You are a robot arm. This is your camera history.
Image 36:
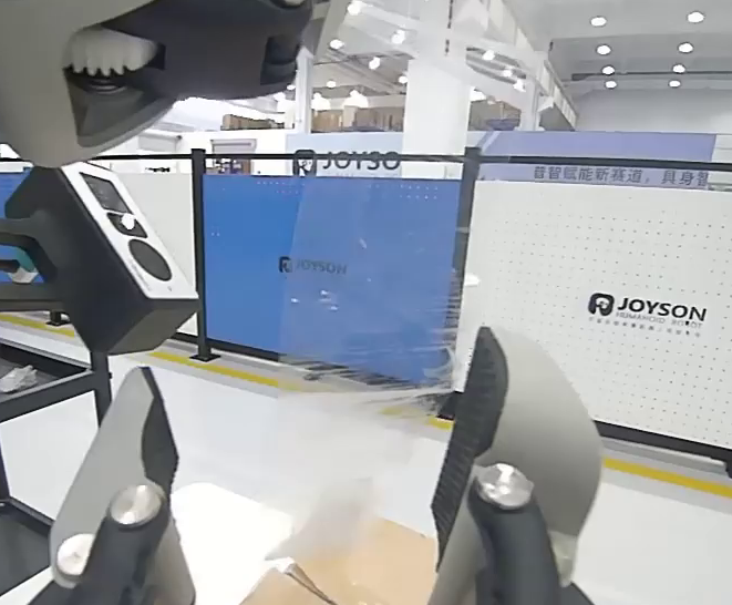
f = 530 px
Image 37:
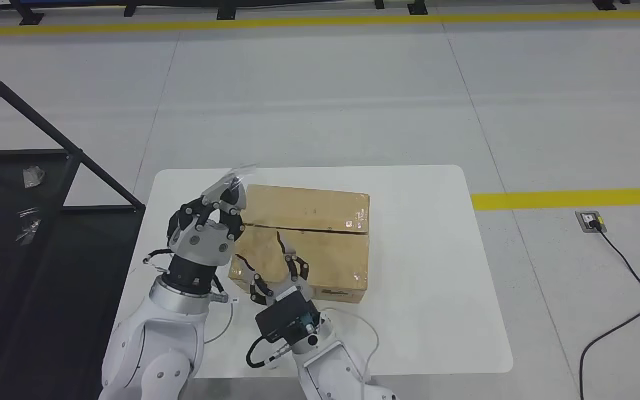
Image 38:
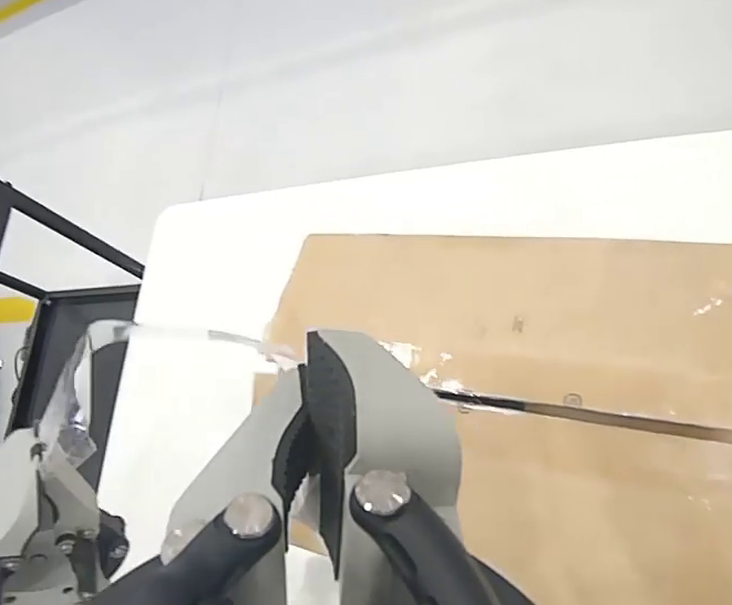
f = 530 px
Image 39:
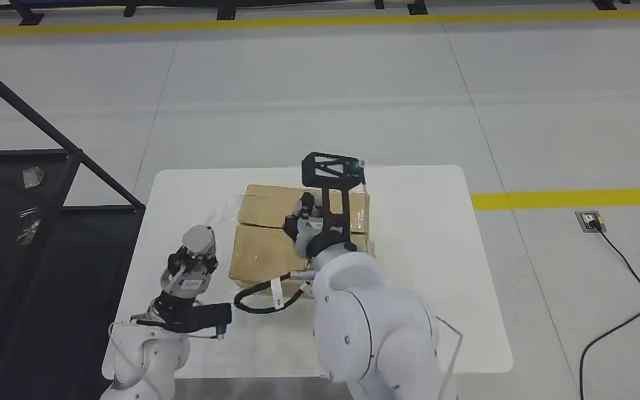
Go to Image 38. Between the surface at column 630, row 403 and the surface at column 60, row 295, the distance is 1.12 m.
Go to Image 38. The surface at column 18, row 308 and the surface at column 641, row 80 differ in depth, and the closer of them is the surface at column 641, row 80.
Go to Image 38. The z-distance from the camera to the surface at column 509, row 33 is 1.42 m.
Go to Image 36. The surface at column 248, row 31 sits 0.10 m from the camera.
